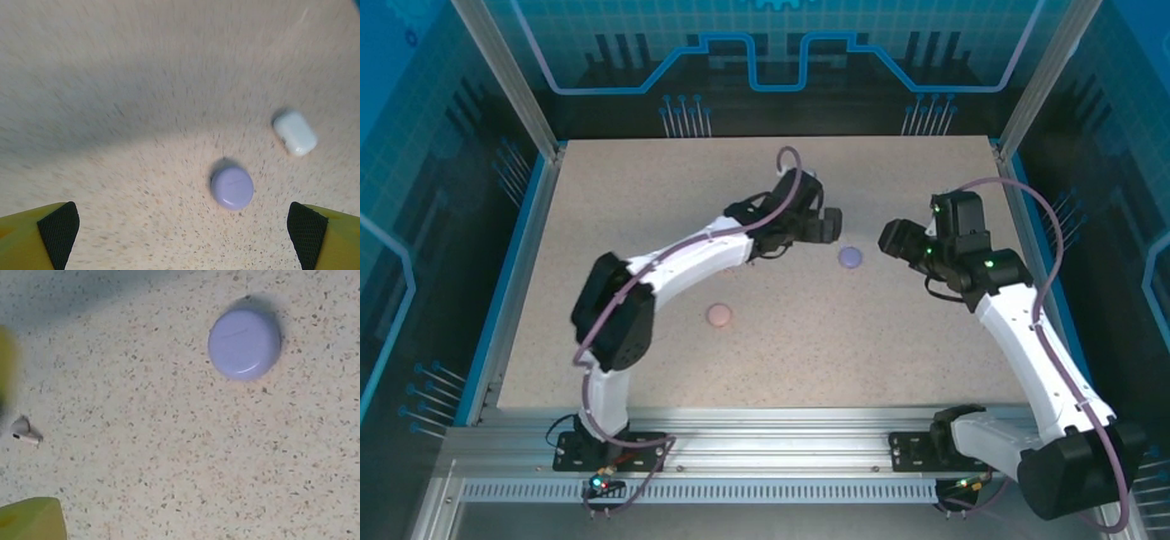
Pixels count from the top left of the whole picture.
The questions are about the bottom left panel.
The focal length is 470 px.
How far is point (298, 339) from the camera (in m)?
0.310
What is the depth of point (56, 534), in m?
0.090
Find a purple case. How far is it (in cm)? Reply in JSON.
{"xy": [245, 342], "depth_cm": 30.5}
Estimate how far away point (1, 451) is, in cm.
41.4
